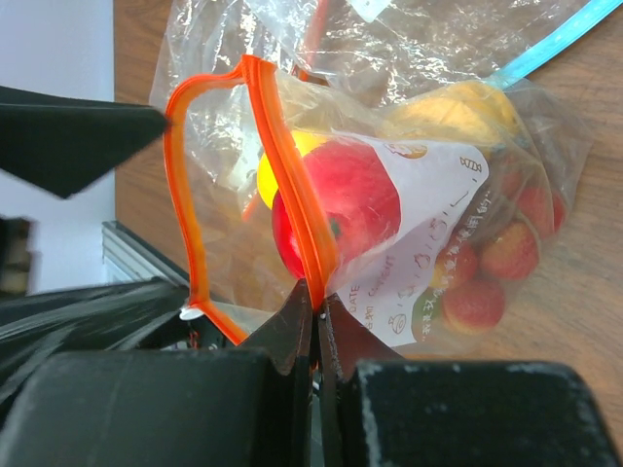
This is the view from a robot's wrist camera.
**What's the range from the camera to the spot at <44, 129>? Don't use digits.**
Six inches

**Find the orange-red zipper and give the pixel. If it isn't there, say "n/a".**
<293, 186>

